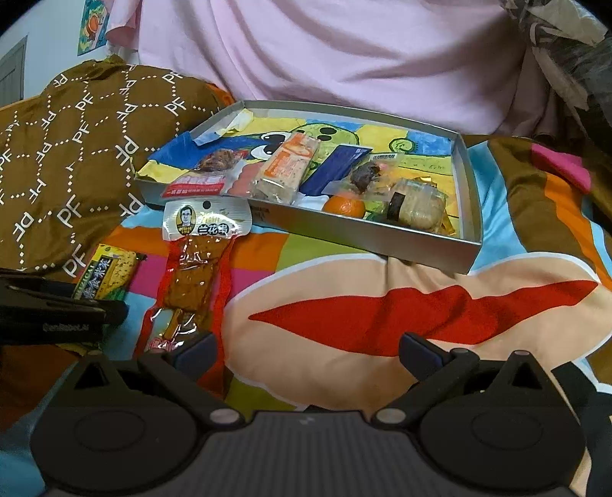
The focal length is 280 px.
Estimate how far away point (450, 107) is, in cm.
37.8
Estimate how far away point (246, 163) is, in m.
0.31
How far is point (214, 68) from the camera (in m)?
0.40
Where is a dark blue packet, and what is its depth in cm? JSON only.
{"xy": [336, 167], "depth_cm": 29.3}
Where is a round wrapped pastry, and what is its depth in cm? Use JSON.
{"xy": [419, 208], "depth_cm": 20.6}
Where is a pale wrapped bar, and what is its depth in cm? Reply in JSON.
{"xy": [287, 172], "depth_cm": 23.2}
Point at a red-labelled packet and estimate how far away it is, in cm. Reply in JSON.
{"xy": [198, 183], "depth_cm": 24.1}
